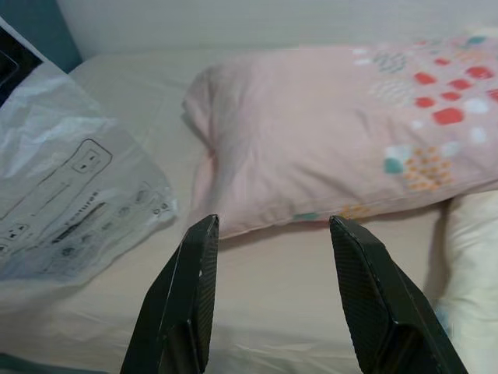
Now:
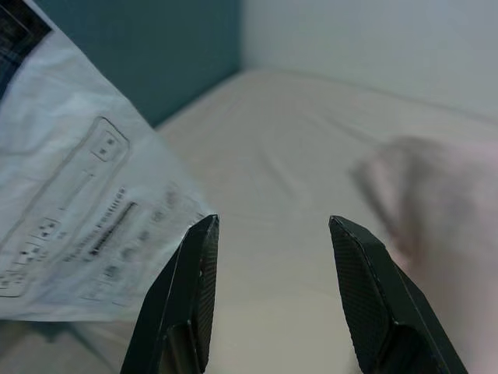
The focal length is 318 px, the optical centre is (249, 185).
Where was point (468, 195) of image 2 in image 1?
[229, 92]
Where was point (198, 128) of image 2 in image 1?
hidden
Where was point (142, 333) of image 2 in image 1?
on the gripper
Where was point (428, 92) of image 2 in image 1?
[247, 36]
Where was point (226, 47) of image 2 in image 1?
[56, 39]
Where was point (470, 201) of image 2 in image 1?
[229, 96]
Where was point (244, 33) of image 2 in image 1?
[72, 21]
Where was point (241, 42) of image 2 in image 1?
[72, 31]
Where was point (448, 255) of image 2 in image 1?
[220, 136]
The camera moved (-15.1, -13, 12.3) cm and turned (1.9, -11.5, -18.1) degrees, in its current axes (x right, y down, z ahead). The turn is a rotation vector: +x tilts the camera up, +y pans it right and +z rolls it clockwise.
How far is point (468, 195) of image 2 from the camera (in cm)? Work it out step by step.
Same point in image 1: (229, 92)
Lens distortion: small
Without the rotation = (229, 92) rotated by (-1.9, 11.5, 18.1) degrees = (321, 110)
Disparity in x = 321 - 468 = -147 px
Pixels from centre = 321 - 249 = 72 px
Depth = (focal length * move right - pixels from centre * move ahead) / disparity = (318 * (-15.1) - 72 * 12.3) / (-147) = (-4801.8 - 885.6) / (-147) = -5687.4 / (-147) = 38.7 cm
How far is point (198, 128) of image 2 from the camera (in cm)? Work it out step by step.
Same point in image 1: hidden, so can't triangulate
Depth ≈ 79.2 cm
